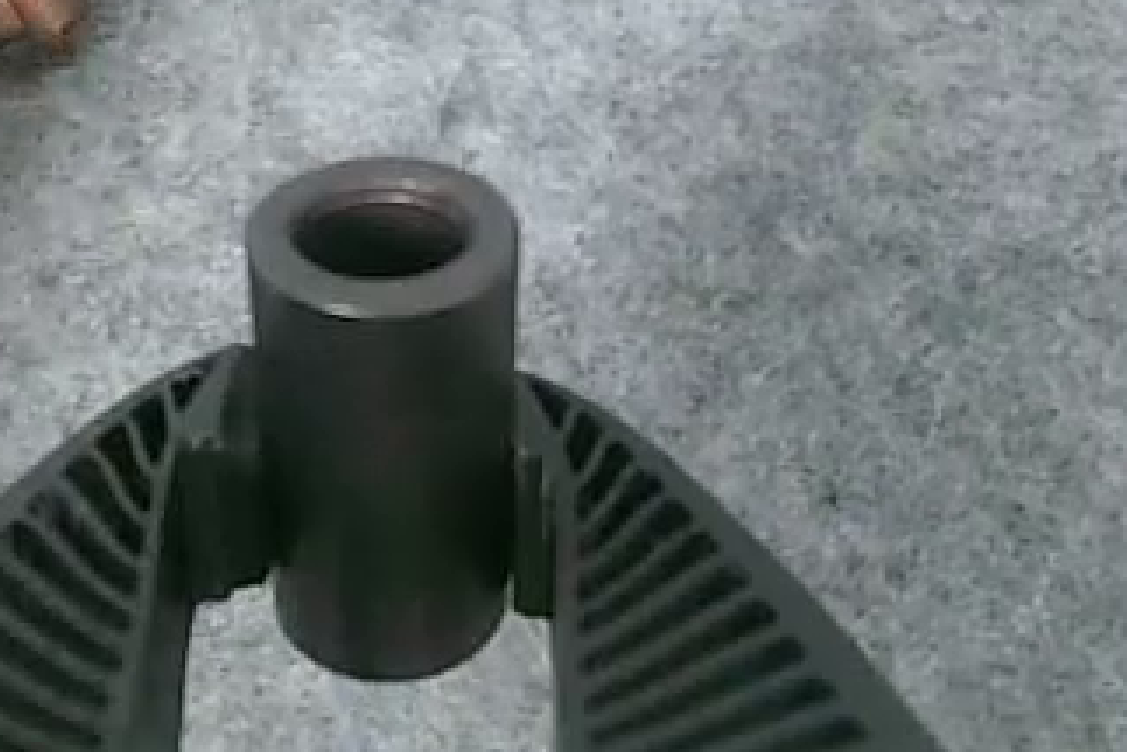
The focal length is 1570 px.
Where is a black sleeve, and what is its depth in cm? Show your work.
Pixel: (383, 323)
Endpoints: (249, 411), (515, 427)
Span in pixels = sqrt((515 - 249)^2 + (427 - 411)^2) = 266 px
True span ≈ 2.0 cm
Distance = focal length * true span / span in pixels = 1570 * 2.0 / 266 = 11.8 cm
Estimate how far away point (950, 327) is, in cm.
23.2
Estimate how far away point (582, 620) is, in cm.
10.3
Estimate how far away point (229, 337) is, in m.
0.243
